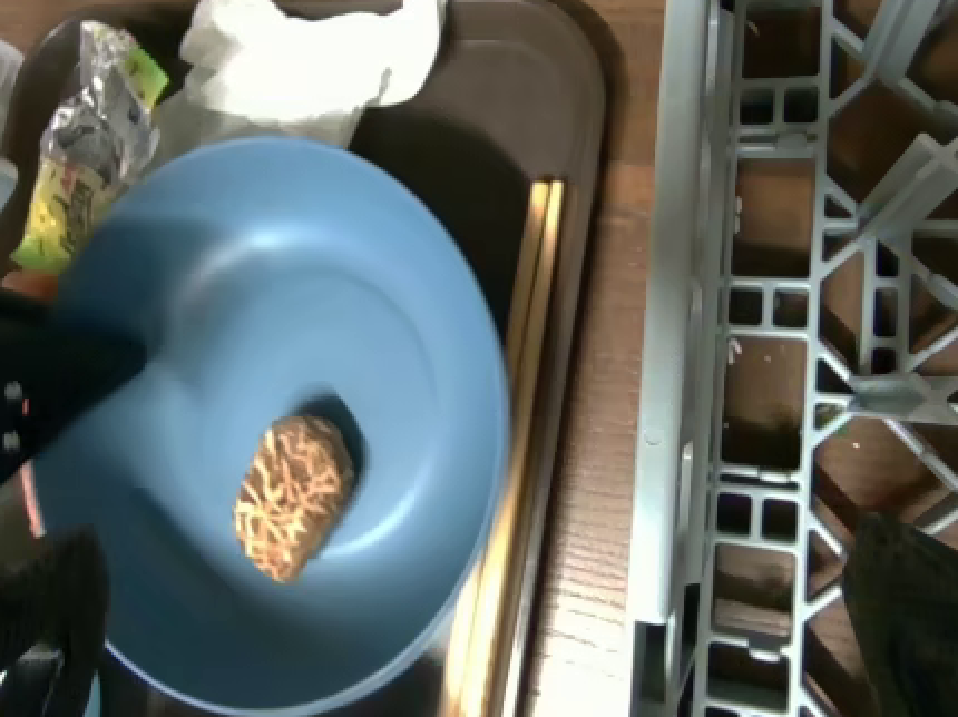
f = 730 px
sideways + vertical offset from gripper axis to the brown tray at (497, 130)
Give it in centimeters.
Right 0.6 cm and up 1.9 cm.

